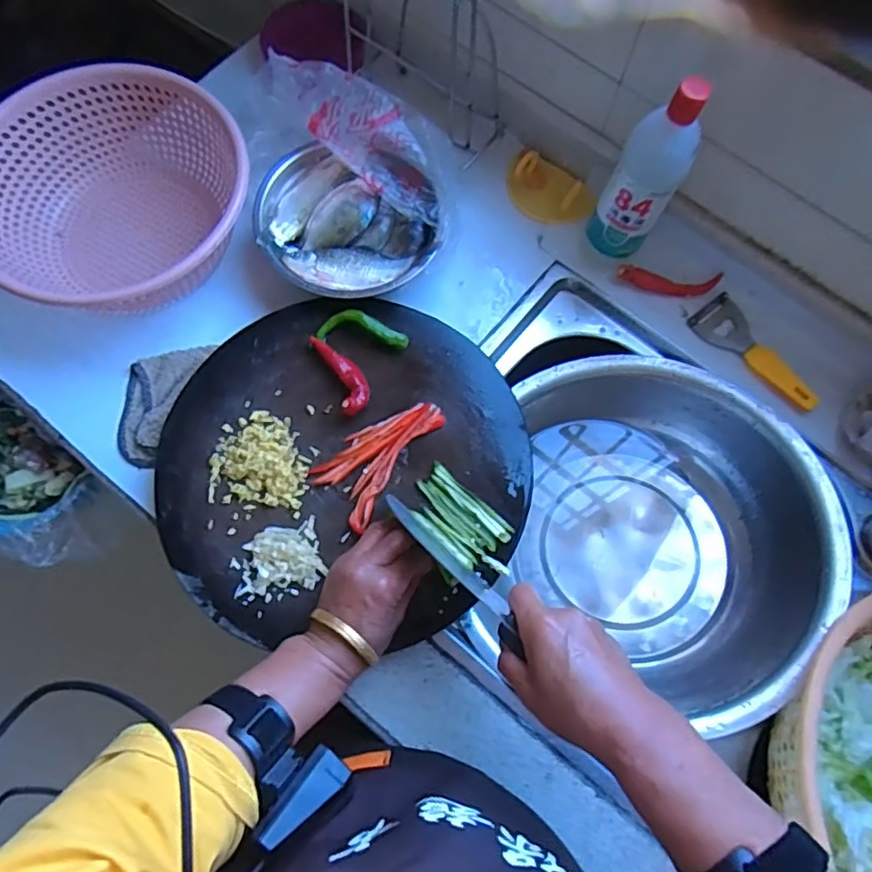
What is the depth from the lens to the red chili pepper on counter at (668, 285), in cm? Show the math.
Edge pixels: (617, 275), (718, 284)
True size parallel to the image plane ≈ 10.9 cm
Size in pixels = √((718 - 617)² + (284 - 275)²) = 101 px
Focal length ≈ 600 px
Distance = focal length × true size / size in pixels = 600 × 10.9 / 101 = 64.8 cm
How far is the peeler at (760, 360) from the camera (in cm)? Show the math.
Edge pixels: (710, 300), (807, 412)
True size parallel to the image plane ≈ 15.5 cm
Size in pixels = √((807 - 710)² + (412 - 300)²) = 148 px
Distance = focal length × true size / size in pixels = 600 × 15.5 / 148 = 62.8 cm
